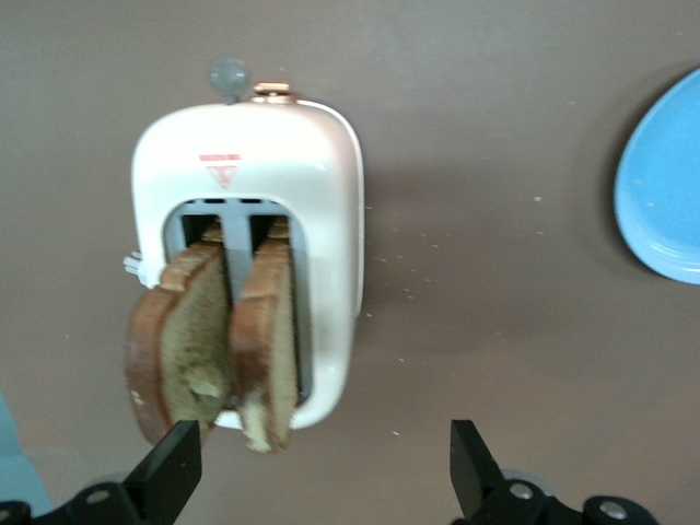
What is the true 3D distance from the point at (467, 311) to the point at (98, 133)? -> Approximately 0.394 meters.
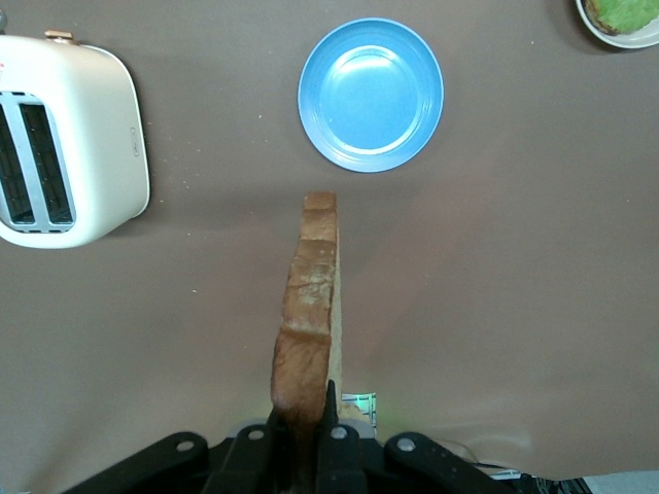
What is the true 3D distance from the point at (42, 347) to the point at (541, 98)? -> Approximately 0.906 meters.
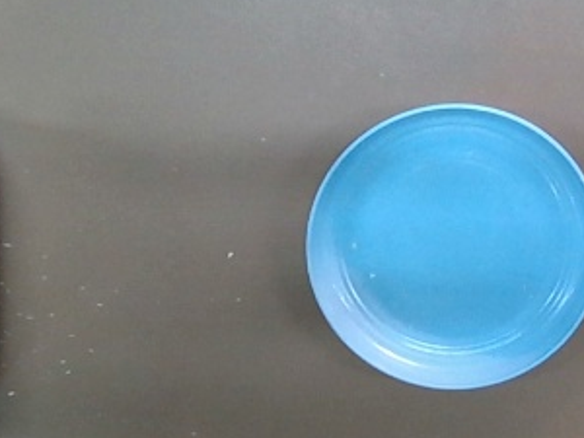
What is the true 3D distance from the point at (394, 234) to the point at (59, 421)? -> Approximately 0.288 meters.
